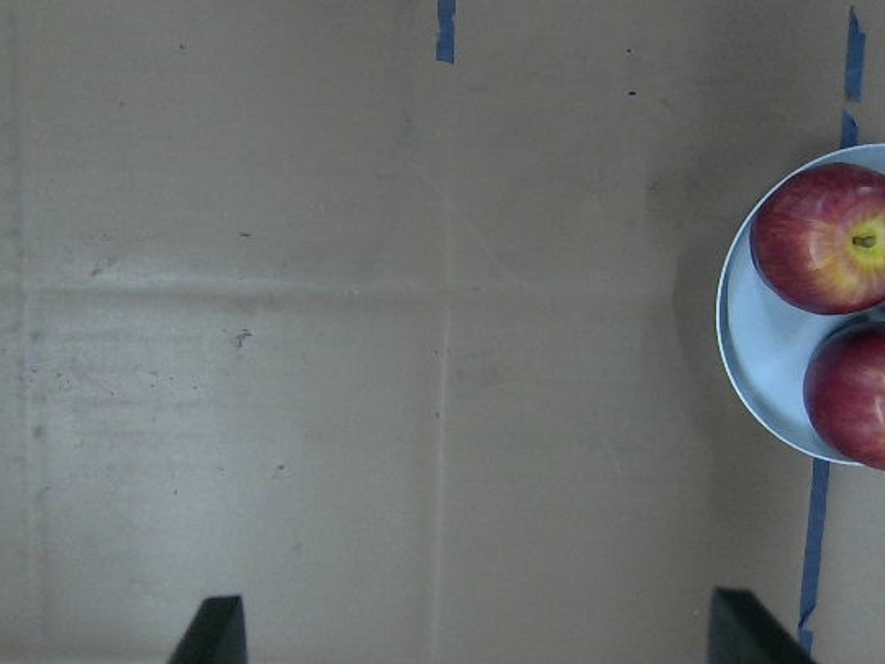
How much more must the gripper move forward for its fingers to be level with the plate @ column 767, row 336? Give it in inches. Approx. 11.4 inches
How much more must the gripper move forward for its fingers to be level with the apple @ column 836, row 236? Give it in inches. Approx. 8.9 inches
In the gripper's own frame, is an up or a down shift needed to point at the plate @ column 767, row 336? Up
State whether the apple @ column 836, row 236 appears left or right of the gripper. Right
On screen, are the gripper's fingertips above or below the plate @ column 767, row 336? Below
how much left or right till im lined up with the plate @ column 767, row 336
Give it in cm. 19.4 centimetres to the right
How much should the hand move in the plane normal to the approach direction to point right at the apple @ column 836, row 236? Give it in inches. 7.8 inches to the right; 3.4 inches up
